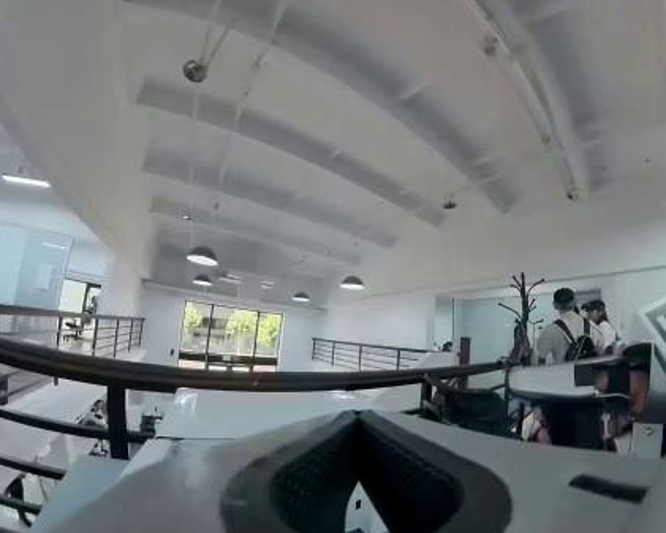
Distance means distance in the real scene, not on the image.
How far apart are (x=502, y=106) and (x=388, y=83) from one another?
132.7 cm

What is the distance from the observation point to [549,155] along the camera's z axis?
222.9 centimetres

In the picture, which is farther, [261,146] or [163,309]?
[163,309]

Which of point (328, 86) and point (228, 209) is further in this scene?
point (228, 209)

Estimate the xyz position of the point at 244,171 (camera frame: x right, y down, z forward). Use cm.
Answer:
(-154.6, -167.4, 402.8)

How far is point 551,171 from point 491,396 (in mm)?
3974

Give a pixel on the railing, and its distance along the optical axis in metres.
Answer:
(162, 374), 0.592 metres

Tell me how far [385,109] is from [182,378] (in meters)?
2.867

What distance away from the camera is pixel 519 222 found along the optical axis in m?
3.594

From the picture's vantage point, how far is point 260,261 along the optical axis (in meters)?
6.553

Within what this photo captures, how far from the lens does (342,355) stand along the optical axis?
227.98 inches

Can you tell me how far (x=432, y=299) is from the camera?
4748 millimetres

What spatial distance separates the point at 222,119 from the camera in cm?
288.4

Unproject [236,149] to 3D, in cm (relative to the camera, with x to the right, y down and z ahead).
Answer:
(-150.4, -184.1, 351.3)

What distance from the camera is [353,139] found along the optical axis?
3.287 metres

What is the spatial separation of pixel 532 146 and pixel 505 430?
3615 millimetres

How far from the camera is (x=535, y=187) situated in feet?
10.503

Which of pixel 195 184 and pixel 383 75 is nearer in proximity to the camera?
pixel 383 75
